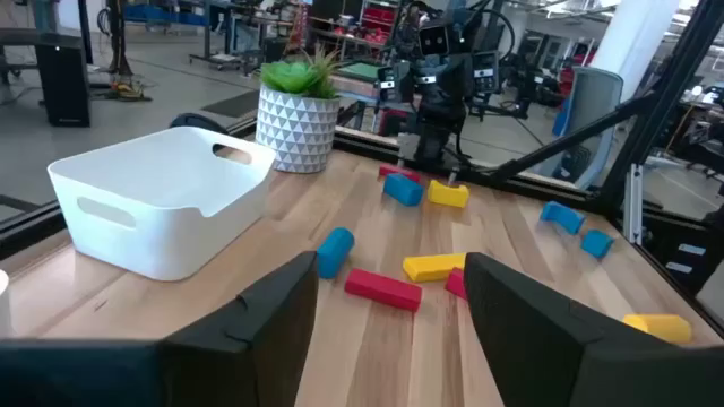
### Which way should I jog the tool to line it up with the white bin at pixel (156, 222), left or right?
left

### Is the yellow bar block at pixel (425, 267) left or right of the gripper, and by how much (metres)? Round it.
0.06m to the right

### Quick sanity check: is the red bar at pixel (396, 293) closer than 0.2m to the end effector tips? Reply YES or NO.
NO

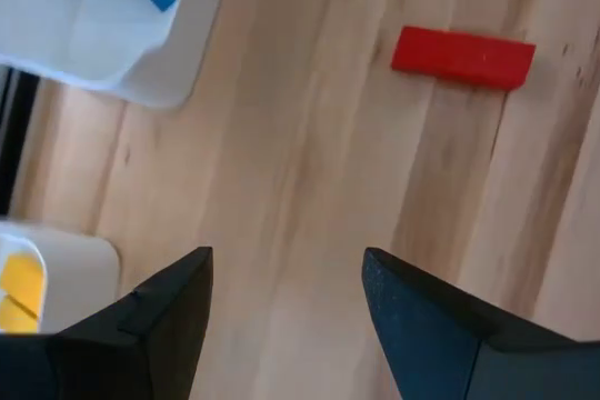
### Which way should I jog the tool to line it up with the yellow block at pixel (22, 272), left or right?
left

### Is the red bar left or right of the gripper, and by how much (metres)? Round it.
0.12m to the right

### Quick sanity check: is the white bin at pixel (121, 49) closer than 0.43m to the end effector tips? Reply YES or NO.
YES

